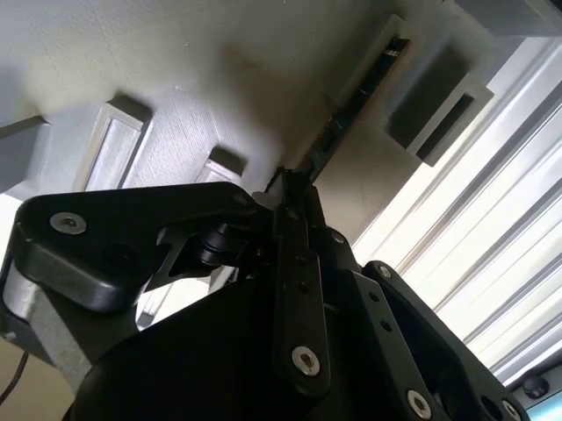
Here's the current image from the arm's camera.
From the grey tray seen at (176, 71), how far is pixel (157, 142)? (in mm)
About 33 millimeters, straight-line.
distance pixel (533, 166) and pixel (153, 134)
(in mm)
Somewhere around 189 millimeters.
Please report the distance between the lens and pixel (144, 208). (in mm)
The depth is 87 millimeters.
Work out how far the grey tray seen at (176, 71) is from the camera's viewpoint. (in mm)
Looks like 144 millimeters.
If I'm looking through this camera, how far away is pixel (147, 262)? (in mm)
The camera is 74 millimeters from pixel (147, 262).
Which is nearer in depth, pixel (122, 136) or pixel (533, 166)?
The closer one is pixel (122, 136).
